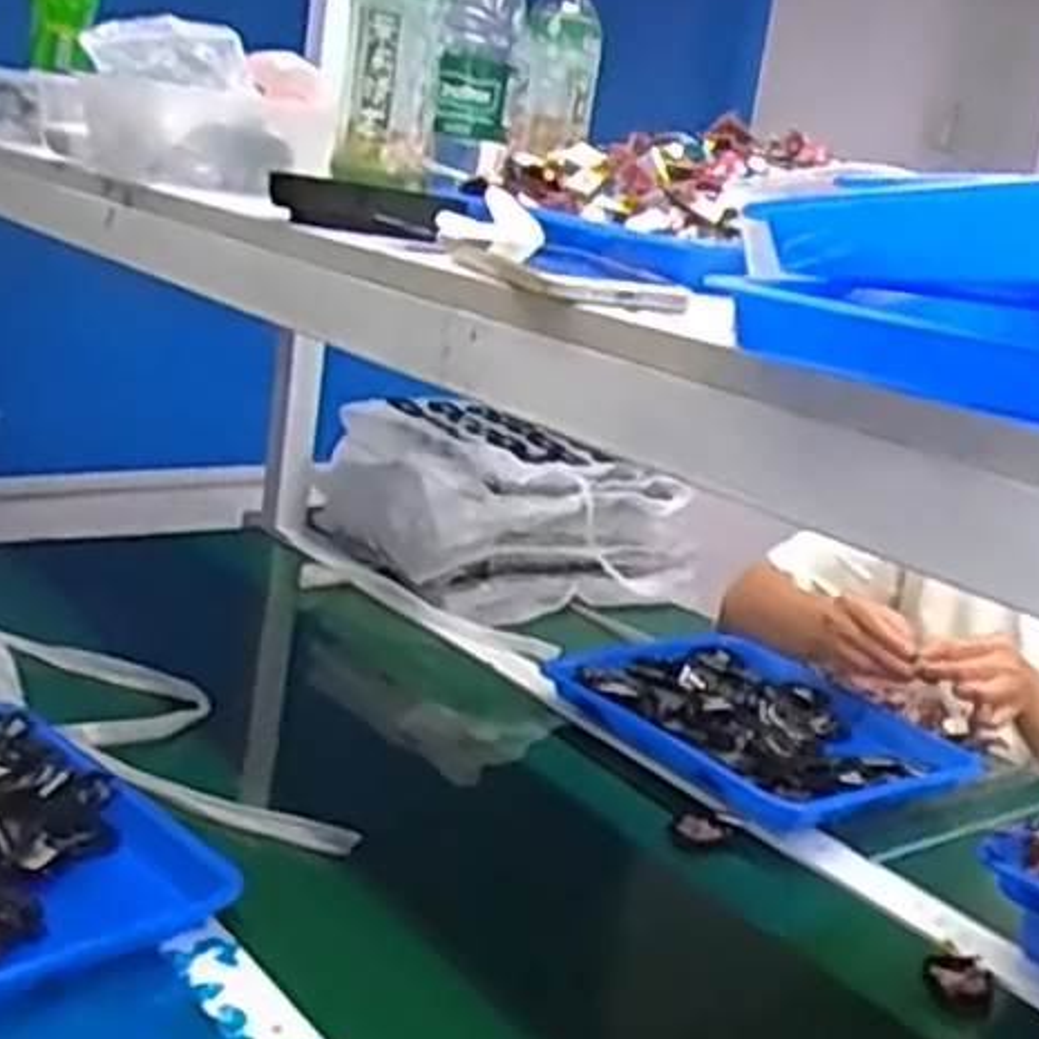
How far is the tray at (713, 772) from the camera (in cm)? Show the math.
Edges: (547, 666), (983, 769)
Real span: about 39.8 cm
Span in the image = sqrt((983 - 547)^2 + (769 - 666)^2) = 448 px
Focal length: about 1390 px
Distance from the camera = focal length * real span / span in the image = 1390 * 39.8 / 448 = 123.5 cm
